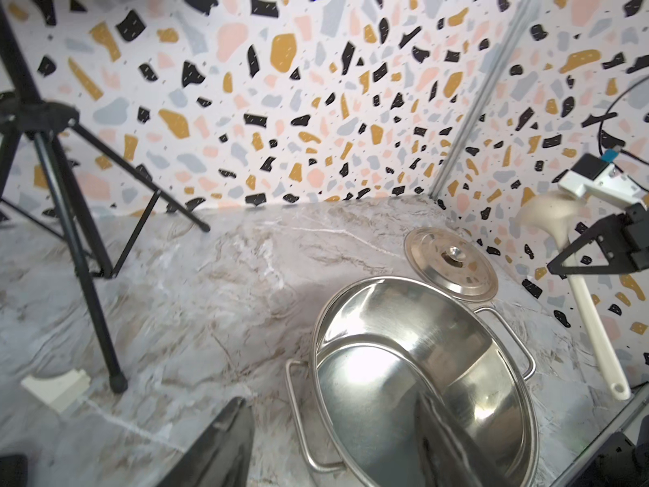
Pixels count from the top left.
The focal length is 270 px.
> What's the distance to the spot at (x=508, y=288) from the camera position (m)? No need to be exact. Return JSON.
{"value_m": 0.69}
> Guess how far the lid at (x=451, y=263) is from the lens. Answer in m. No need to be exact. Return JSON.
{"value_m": 0.70}
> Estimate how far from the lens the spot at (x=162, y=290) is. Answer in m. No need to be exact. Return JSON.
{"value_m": 0.49}
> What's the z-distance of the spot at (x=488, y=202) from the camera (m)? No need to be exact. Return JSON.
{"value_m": 0.84}
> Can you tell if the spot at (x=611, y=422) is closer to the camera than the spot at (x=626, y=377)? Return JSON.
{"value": true}
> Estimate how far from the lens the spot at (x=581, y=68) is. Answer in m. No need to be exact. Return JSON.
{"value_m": 0.62}
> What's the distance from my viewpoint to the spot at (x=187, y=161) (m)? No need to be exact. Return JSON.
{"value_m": 0.62}
